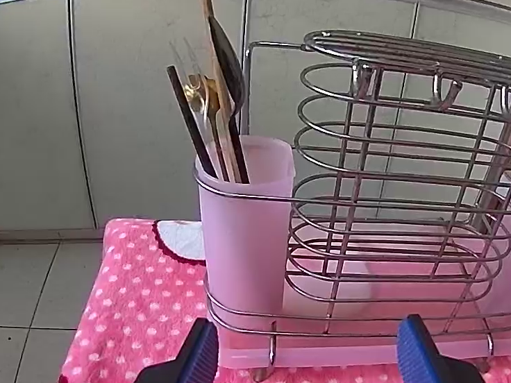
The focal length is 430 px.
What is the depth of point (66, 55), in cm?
80.1
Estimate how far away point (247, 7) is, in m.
0.840
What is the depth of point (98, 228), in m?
1.083
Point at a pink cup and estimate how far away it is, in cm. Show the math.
Pixel: (243, 232)
Edge pixels: (202, 234), (288, 231)
Size in the image = √((288 - 202)² + (234 - 231)²) = 86 px
Real size ≈ 5.3 cm
Depth = focal length × real size / size in the image = 430 × 5.3 / 86 = 26.5 cm
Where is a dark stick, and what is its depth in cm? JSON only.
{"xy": [208, 163], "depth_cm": 23.8}
